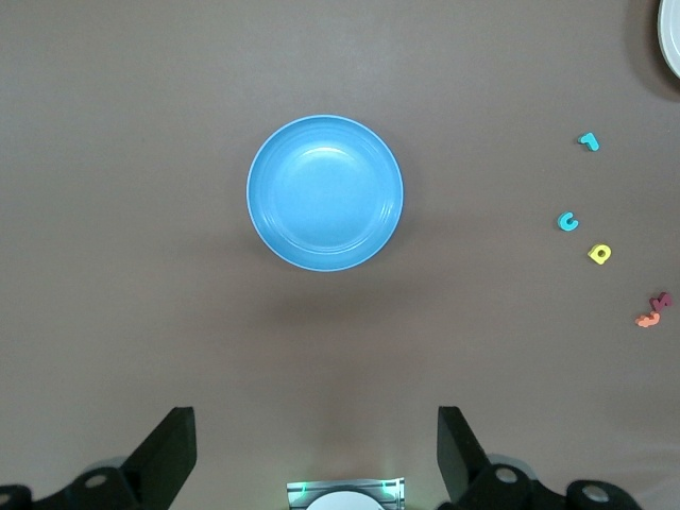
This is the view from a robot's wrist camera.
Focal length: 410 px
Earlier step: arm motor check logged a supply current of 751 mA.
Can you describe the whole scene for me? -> A blue plate sits on a plain grey-brown surface, with a few small colorful letter-like pieces scattered to its right. Part of a white dish shows in the top right corner. Black gripper parts come in from the bottom edge, with a shiny piece and a white rounded shape between them.
What's the remaining forward stroke to the blue plate at column 325, row 192, in cm? Roughly is fine. Answer in a sentence. -> The approach depth from the fingertips to the blue plate at column 325, row 192 is about 38 cm.
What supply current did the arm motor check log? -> It logged 751 mA.
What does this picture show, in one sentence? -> A top-down view of a grey-brown surface with a blue plate, some small colorful pieces, part of a white dish and dark gripper parts along the bottom.
In the camera on the hand, the blue plate at column 325, row 192 is how much up or down from the gripper center line, in cm? Roughly is fine. Answer in a sentence. -> To line the gripper up with the blue plate at column 325, row 192 in its own frame, it must move 12 cm up.
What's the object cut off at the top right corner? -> It's a white, round-edged dish that looks like a plate.
